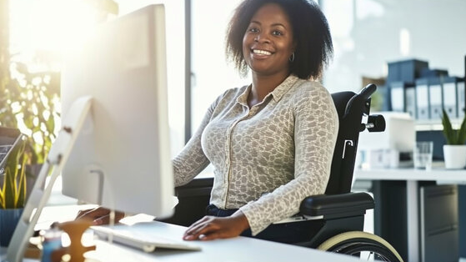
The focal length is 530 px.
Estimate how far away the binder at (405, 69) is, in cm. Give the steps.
Endpoints: (387, 67), (428, 67)
Real size ≈ 31.2 cm
Size in pixels = 428 - 387 = 41 px
Distance from the camera = focal length × real size / size in pixels = 530 × 31.2 / 41 = 403.3 cm
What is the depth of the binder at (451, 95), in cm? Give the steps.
Endpoints: (449, 77), (451, 118)
Real size ≈ 26.5 cm
Size in pixels = √((451 - 449)² + (118 - 77)²) = 41 px
Distance from the camera = focal length × real size / size in pixels = 530 × 26.5 / 41 = 342.6 cm
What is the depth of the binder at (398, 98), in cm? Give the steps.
Endpoints: (397, 81), (398, 111)
Real size ≈ 20.9 cm
Size in pixels = √((398 - 397)² + (111 - 81)²) = 30 px
Distance from the camera = focal length × real size / size in pixels = 530 × 20.9 / 30 = 369.2 cm
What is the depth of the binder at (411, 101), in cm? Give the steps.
Endpoints: (411, 84), (411, 116)
Real size ≈ 22.4 cm
Size in pixels = 116 - 84 = 32 px
Distance from the camera = focal length × real size / size in pixels = 530 × 22.4 / 32 = 371.0 cm
